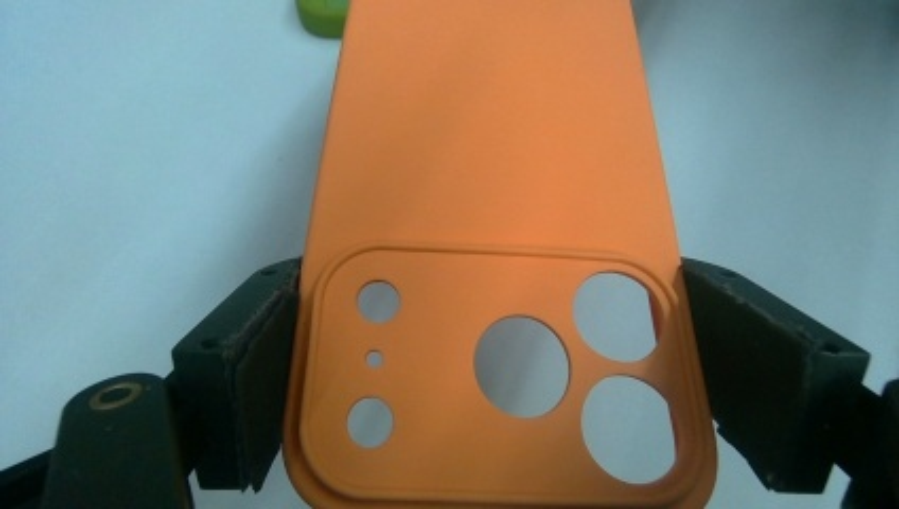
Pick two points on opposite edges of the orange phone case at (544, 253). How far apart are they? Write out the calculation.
Real size: about 6.8 cm
Opposite edges: (306, 253), (677, 253)
Apparent size = 677 - 306 = 371 px
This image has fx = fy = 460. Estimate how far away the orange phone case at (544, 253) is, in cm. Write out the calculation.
Distance = focal length * real size / apparent size = 460 * 6.8 / 371 = 8.4 cm
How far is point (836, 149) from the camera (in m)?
0.215
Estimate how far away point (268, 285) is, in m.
0.078
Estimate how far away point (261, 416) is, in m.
0.067
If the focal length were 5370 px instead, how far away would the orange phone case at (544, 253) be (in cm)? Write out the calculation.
Distance = focal length * real size / apparent size = 5370 * 6.8 / 371 = 98.4 cm
